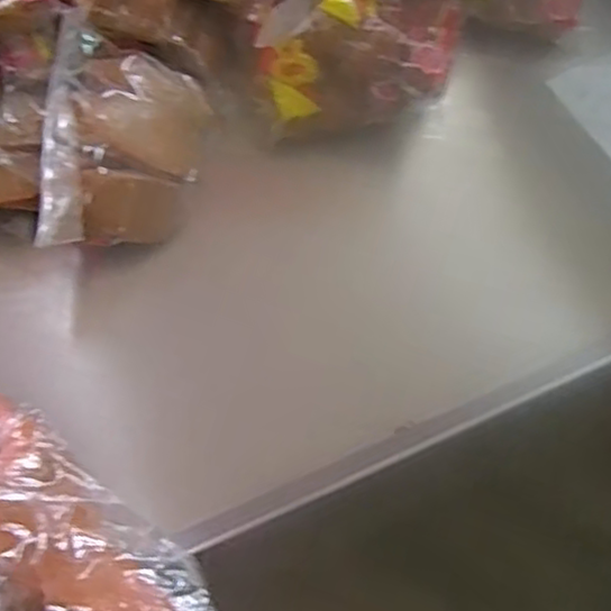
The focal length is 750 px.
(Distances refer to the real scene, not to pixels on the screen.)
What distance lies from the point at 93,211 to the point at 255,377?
0.56 meters

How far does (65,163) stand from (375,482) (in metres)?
0.91

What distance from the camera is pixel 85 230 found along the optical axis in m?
0.42

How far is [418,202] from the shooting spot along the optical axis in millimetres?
890

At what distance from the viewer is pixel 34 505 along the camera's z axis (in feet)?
1.10

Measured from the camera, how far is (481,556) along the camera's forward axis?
1.25 m

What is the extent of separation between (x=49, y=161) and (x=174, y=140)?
0.08 m

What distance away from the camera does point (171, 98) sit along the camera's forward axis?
1.469ft

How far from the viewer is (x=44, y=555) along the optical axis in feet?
1.09

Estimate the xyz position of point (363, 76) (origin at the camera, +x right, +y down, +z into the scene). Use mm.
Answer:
(35, -149, 488)

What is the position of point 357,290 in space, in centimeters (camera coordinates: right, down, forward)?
(5.7, -2.1, 92.9)

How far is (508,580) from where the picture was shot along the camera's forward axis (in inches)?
49.56

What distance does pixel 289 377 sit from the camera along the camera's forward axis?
947 millimetres

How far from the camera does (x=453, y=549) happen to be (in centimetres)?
124.6

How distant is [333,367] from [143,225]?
533 mm

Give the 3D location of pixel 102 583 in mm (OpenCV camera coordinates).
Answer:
(-92, 124, 335)
